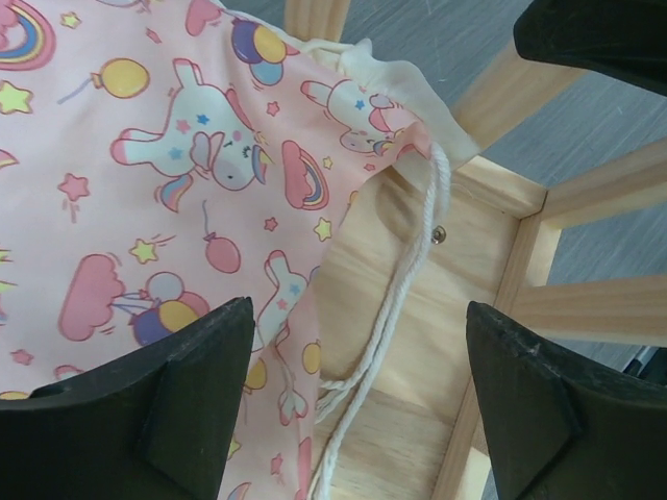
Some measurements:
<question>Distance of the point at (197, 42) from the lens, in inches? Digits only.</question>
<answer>7.3</answer>
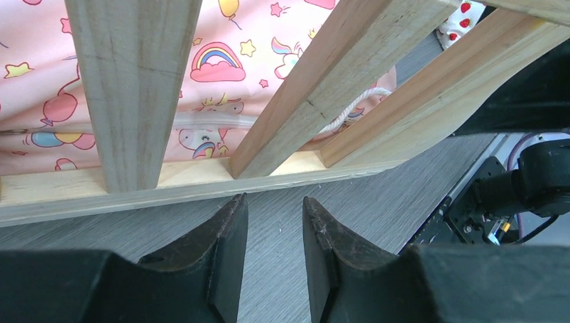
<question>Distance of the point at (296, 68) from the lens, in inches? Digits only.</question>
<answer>5.0</answer>
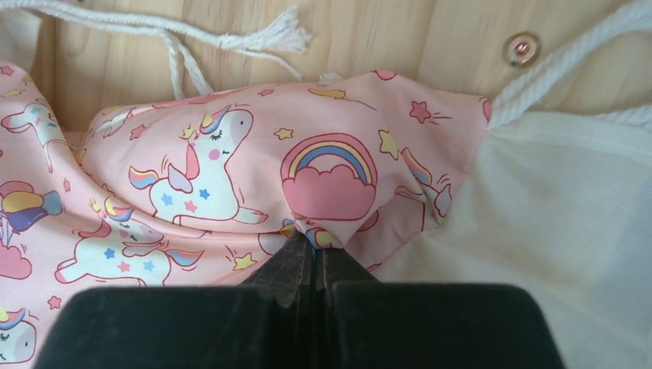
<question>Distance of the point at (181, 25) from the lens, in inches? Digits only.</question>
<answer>7.6</answer>
